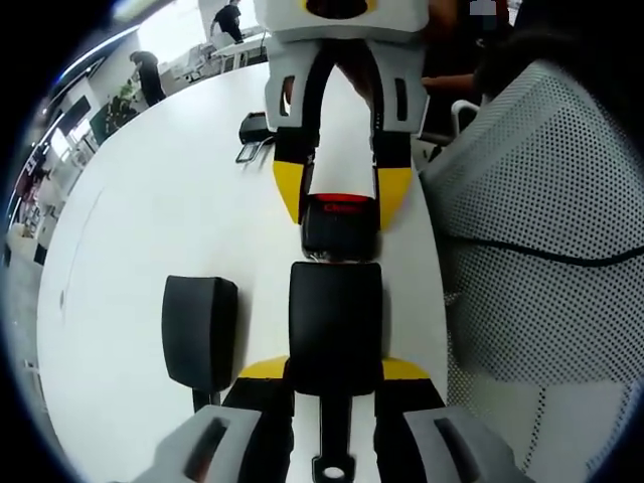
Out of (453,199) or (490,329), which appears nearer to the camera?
(490,329)

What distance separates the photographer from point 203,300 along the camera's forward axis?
10.6cm

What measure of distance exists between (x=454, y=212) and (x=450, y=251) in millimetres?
33

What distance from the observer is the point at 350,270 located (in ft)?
0.356

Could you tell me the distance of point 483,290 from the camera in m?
0.128

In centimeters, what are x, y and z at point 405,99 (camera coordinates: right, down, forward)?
(4.2, -9.1, 9.3)

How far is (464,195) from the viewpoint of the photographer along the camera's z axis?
14.8cm

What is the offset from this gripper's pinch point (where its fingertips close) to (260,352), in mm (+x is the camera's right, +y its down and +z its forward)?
(-50, 4, 8)

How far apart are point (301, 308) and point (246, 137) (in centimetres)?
19.1

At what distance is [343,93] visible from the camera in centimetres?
25.5

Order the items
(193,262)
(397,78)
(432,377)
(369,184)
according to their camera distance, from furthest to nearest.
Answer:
(369,184)
(193,262)
(432,377)
(397,78)

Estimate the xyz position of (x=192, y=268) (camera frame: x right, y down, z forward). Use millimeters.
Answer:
(-113, 10, 147)

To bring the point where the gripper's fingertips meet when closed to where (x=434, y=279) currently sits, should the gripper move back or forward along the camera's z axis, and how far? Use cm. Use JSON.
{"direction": "forward", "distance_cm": 2.6}

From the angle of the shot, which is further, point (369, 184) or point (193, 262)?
point (369, 184)

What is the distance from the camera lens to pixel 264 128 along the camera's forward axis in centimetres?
18.3

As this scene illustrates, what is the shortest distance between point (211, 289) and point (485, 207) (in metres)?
0.197

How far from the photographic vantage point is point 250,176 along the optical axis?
183 mm

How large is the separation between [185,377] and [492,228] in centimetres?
23.3

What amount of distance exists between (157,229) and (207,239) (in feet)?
0.252

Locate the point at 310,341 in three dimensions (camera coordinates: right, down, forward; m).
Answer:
(-0.011, 0.042, 0.099)

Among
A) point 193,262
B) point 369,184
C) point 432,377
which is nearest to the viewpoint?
point 432,377

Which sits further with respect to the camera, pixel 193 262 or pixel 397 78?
pixel 193 262

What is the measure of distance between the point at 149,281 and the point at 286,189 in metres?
0.155

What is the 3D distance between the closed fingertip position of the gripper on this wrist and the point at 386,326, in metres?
0.038

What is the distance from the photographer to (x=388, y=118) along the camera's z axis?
0.331 feet

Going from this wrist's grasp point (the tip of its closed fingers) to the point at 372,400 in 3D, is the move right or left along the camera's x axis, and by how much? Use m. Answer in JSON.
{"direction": "right", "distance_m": 0.022}

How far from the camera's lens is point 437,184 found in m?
0.173
